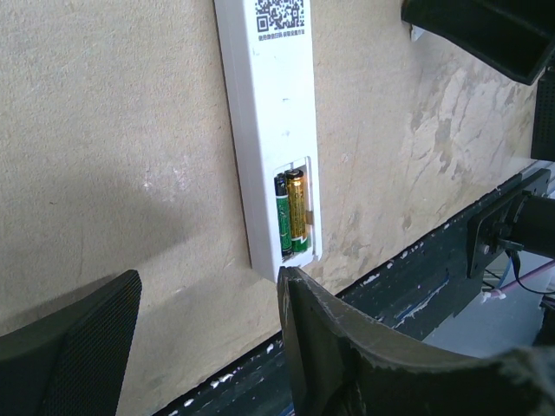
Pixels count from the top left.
Please find the distance between the dark battery seen at <280, 181> and the gripper's fingertips.
(a) 5 centimetres
(b) 3 centimetres
=> a
